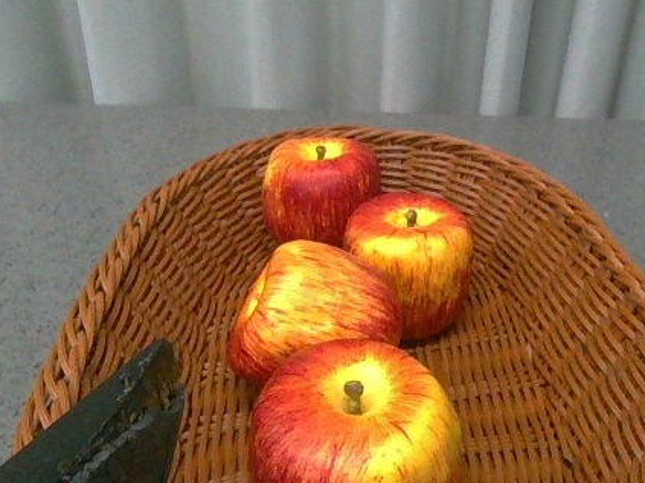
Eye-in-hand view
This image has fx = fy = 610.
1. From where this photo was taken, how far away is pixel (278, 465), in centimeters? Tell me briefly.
The range from the camera to pixel (278, 465) is 18 centimeters.
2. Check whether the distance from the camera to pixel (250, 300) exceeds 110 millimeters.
yes
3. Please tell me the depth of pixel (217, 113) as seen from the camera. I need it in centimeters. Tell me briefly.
From the viewpoint of this photo, pixel (217, 113) is 63 centimeters away.
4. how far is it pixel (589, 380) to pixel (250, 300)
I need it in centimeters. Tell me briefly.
A straight line from pixel (589, 380) to pixel (250, 300) would be 15 centimeters long.
